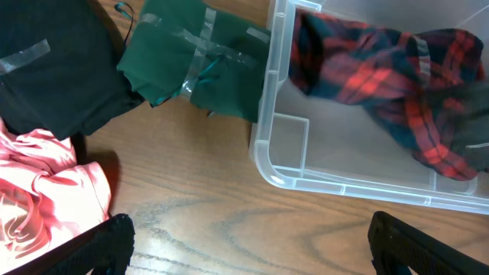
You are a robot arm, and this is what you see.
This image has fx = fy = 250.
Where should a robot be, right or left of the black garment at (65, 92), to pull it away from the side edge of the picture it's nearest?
right
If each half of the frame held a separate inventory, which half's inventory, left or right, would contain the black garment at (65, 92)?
left
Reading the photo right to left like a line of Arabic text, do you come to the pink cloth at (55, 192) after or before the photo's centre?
after
